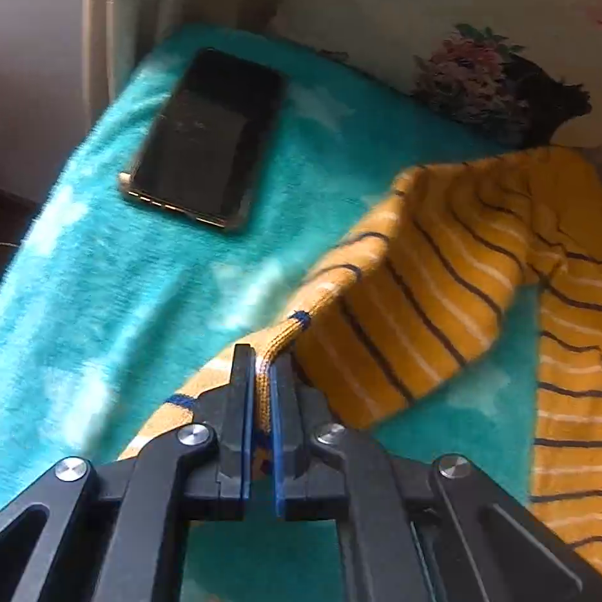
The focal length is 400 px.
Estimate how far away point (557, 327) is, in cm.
23.7
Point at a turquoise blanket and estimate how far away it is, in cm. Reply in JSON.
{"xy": [86, 285], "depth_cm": 18.7}
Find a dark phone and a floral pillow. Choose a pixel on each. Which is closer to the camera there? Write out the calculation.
Dark phone: pixel (205, 140), depth: about 24.5 cm
Floral pillow: pixel (492, 33), depth: about 21.3 cm
Depths: 21.3 < 24.5
Closer: floral pillow
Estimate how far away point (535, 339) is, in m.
0.23
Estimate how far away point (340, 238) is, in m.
0.23
